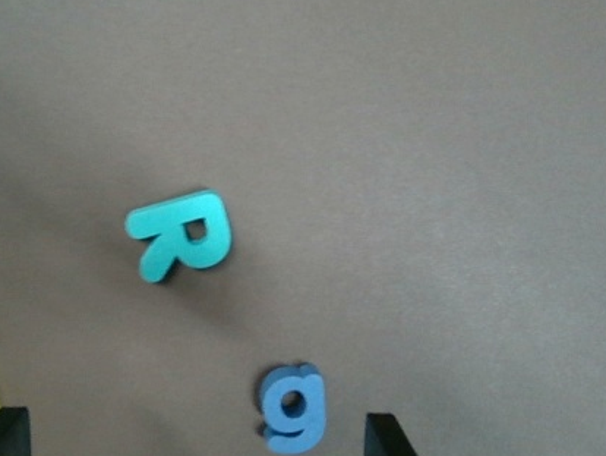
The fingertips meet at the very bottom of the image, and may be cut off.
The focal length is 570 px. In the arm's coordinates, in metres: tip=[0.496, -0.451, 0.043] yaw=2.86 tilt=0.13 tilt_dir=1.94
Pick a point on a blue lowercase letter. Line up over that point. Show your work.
Blue lowercase letter: pixel (292, 408)
Going straight down, the gripper lands at: (195, 361)
Offset right in the image: about 0.037 m
Offset up in the image: about -0.020 m
Image right, in the arm's axes = (cos(yaw), sin(yaw)) = (cos(2.86), sin(2.86)) = (-0.961, 0.278)
Image up, in the arm's axes = (-sin(yaw), cos(yaw)) = (-0.278, -0.961)
Move = offset right * image right + offset up * image up = 0.037 * (-0.961, 0.278) + (-0.020) * (-0.278, -0.961) = (-0.030, 0.030) m
Target = tip + move = (0.496, -0.451) + (-0.030, 0.030) = (0.466, -0.421) m
Distance to move = sqrt((-0.030)^2 + 0.030^2) = 0.042 m
Lined up to begin with (within 0.02 m)? 0.042 >= 0.02, so no
